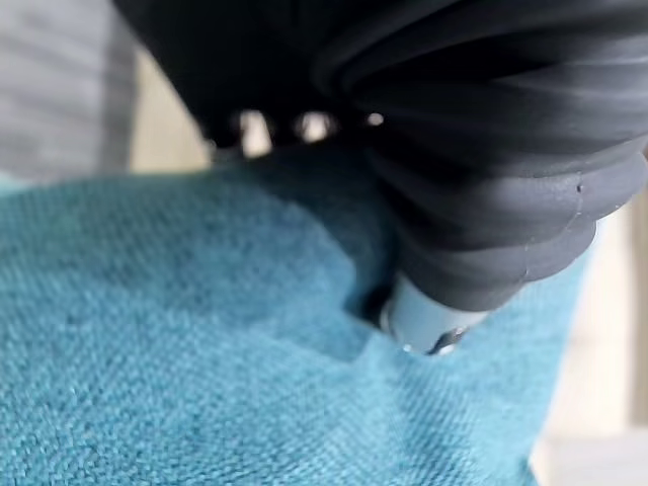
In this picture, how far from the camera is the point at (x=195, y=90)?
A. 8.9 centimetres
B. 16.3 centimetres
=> A
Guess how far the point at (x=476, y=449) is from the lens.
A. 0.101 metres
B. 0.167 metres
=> A
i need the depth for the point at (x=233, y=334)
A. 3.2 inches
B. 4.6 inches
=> A
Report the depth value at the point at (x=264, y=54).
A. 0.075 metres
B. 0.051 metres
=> A
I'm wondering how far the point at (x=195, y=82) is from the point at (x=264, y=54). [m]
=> 0.024 metres
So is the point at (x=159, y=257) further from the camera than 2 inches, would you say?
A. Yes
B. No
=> A
